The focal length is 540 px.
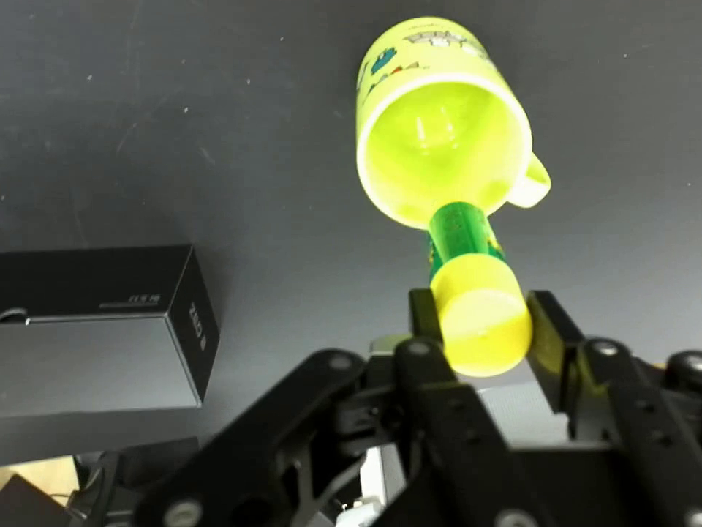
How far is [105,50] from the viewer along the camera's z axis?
33.0cm

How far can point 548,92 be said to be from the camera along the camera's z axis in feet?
1.13

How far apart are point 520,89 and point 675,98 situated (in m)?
0.11

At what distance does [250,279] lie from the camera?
0.45 meters

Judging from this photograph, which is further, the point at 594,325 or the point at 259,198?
the point at 594,325

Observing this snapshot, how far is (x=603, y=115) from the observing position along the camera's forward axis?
0.36 meters

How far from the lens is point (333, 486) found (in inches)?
4.53

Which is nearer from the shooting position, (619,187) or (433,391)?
(433,391)

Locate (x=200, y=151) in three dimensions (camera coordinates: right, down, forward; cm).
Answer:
(-10.1, -7.6, 37.2)

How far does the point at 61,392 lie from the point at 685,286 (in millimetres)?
517

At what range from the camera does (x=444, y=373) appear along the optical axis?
0.376 feet

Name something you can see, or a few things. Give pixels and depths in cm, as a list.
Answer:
- glue stick (461,230): 19.2 cm
- cup (421,62): 25.3 cm

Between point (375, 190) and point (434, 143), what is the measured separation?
0.252ft

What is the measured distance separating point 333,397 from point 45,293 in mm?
343

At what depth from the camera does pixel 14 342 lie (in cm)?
37.6

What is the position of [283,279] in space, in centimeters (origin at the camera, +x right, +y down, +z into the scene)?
(-5.5, 1.3, 44.6)

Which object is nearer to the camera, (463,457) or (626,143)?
(463,457)

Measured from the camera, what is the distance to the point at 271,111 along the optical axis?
0.35 meters
